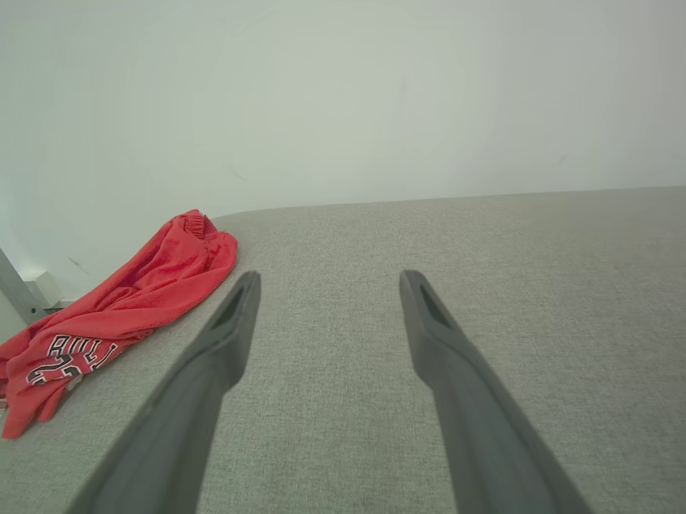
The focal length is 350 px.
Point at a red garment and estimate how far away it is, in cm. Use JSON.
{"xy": [178, 268], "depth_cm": 35.7}
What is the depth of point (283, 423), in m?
0.222
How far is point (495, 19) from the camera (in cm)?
50.9
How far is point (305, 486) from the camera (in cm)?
19.3
